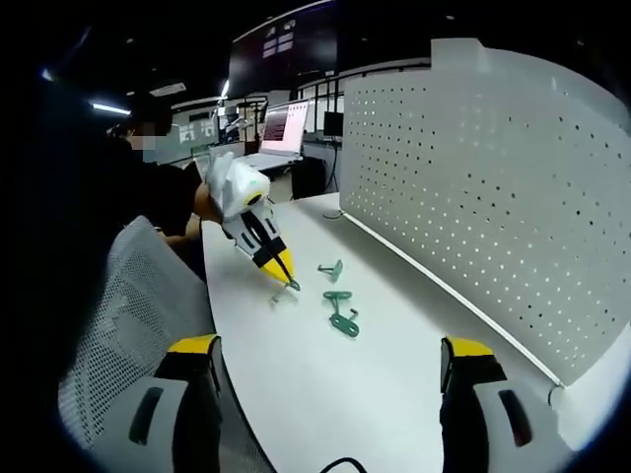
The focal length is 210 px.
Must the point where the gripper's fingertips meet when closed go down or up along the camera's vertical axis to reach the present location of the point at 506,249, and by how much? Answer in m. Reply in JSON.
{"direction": "up", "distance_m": 0.044}

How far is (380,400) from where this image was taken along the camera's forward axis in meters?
0.182

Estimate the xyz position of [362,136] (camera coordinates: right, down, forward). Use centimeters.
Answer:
(8.0, -24.2, 43.2)

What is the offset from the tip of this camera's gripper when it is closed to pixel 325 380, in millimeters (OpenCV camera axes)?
(-13, 108, 78)

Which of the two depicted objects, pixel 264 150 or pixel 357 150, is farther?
pixel 264 150

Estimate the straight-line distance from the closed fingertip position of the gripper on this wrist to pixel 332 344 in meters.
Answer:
0.147

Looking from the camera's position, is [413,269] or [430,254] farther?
[413,269]

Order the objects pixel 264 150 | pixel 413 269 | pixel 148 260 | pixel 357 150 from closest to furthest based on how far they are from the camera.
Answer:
pixel 148 260 < pixel 413 269 < pixel 357 150 < pixel 264 150

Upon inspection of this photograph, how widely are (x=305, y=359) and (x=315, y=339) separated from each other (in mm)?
33

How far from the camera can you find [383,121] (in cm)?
36.4

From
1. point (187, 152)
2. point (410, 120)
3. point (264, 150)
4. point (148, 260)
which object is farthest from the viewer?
point (187, 152)

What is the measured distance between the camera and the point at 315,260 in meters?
0.407

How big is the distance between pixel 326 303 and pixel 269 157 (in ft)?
2.384

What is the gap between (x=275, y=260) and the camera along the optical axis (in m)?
0.296

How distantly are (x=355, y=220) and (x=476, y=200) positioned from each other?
0.346 m

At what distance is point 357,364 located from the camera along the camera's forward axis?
0.226 metres

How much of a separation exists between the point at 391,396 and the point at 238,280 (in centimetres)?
30.8

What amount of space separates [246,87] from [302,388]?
1.016 metres

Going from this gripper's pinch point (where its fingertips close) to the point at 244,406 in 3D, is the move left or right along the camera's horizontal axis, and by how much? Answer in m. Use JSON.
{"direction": "left", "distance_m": 0.105}

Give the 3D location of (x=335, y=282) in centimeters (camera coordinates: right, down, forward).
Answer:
(1.4, 7.0, 35.6)

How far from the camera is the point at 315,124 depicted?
15.820 feet

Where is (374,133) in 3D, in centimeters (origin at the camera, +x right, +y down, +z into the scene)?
(9.9, -23.2, 39.6)

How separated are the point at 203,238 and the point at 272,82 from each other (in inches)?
24.61

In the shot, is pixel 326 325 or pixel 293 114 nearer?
pixel 326 325

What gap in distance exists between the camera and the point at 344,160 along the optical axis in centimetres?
51.7

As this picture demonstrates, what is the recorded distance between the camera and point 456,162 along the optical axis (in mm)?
260

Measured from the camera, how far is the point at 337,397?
187 millimetres
